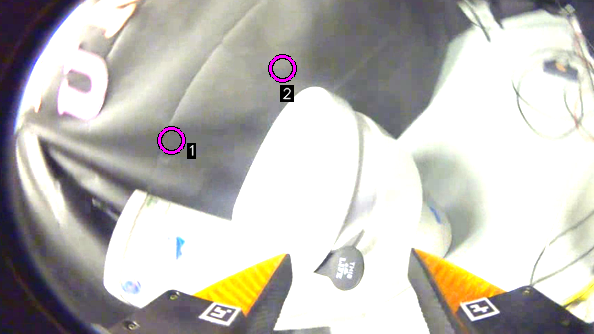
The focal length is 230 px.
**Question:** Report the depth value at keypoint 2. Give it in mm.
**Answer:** approximately 593 mm

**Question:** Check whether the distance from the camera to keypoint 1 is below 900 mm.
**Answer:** yes

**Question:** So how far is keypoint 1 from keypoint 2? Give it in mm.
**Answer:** approximately 455 mm

